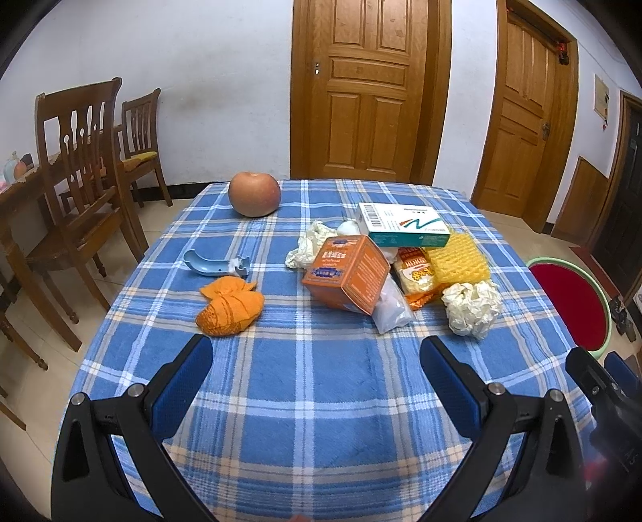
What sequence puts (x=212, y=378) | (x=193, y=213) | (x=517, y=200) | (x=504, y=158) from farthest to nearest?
1. (x=517, y=200)
2. (x=504, y=158)
3. (x=193, y=213)
4. (x=212, y=378)

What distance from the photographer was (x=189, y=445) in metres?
0.116

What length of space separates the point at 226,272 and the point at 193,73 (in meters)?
1.677

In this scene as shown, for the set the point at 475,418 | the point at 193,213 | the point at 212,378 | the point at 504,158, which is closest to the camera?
the point at 475,418

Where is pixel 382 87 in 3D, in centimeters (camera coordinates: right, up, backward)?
(44.0, 121.6, -131.7)

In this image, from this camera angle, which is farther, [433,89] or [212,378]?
[433,89]

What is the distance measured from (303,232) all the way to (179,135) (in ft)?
5.450

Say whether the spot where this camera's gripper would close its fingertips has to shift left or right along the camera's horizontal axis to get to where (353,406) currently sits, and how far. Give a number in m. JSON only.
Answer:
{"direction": "right", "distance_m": 0.025}

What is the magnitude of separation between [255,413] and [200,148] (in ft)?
5.783

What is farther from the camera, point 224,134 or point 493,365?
point 224,134

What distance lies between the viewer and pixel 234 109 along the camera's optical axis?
1.274 meters

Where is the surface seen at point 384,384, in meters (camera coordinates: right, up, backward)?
(0.049, -0.087, -0.162)

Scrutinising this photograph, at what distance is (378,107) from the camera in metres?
1.414

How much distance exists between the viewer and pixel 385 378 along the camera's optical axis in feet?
0.545

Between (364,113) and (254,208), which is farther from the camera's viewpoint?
(364,113)

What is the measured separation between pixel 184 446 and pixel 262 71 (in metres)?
1.656

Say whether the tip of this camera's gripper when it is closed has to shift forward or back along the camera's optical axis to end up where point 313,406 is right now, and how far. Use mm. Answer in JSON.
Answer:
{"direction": "forward", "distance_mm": 19}

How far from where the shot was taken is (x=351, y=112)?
146.3 centimetres

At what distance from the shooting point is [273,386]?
16.0 centimetres

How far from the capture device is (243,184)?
0.311 meters

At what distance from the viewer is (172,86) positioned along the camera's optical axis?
3.653 feet

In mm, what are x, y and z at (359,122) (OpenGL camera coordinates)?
(289, 1006, -1503)

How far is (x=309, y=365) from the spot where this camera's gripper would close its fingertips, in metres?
0.060

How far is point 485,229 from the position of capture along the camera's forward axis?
34.9 centimetres

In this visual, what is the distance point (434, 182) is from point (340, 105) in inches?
33.16

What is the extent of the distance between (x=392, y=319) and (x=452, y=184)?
1.703m

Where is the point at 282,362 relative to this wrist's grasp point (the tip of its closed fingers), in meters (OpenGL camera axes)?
(-0.027, -0.038, -0.046)
